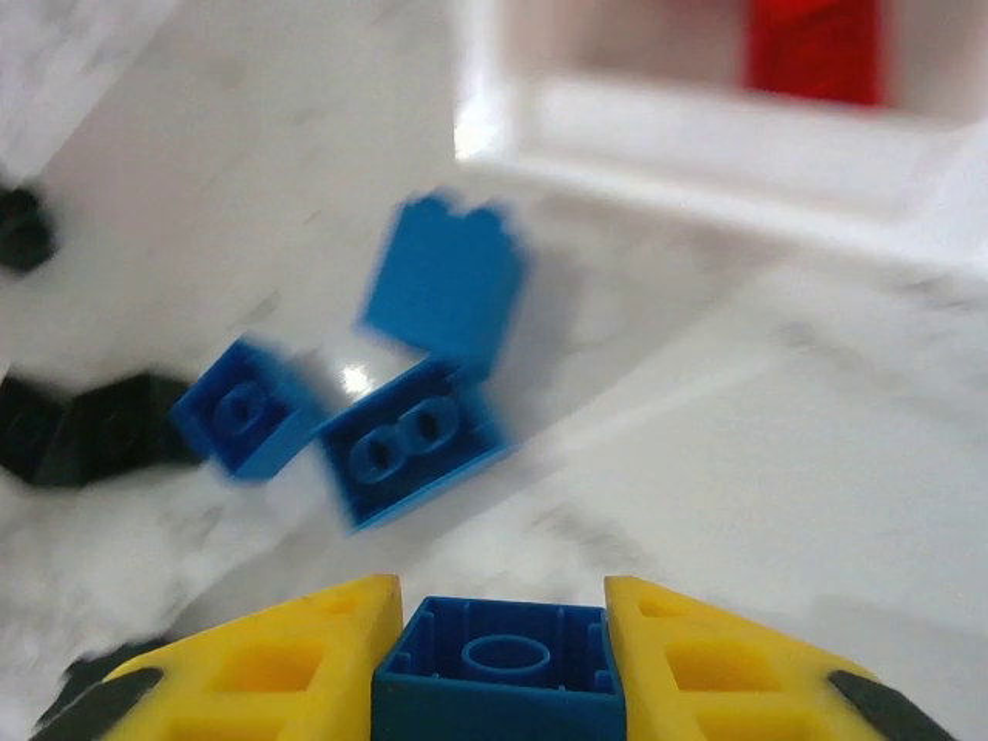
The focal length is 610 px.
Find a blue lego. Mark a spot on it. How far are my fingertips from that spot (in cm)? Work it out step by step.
Where the fingertips would meet: pixel (497, 610), depth ~ 9.3 cm
Blue lego: pixel (451, 274), depth ~ 15.7 cm
Ahead = object depth - fingertip depth = 15.7 - 9.3 = 6.4 cm
Right of the fingertips ~ -1.2 cm
Down from the fingertips ~ -6.2 cm
Distance = sqrt(ahead**2 + right**2 + down**2) = sqrt(6.4**2 + (-1.2)**2 + (-6.2)**2) = 9.0 cm
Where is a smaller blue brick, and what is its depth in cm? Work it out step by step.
Pixel: (249, 416)
Edges: (205, 373), (290, 458)
Apparent size = sqrt((290 - 205)**2 + (458 - 373)**2) = 120 px
Physical size ~ 3.6 cm
Distance = focal length * physical size / apparent size = 610 * 3.6 / 120 = 18.3 cm
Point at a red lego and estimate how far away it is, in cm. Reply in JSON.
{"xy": [814, 50], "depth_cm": 14.7}
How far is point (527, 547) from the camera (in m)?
0.173
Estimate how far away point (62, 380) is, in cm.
22.5
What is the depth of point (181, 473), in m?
0.206
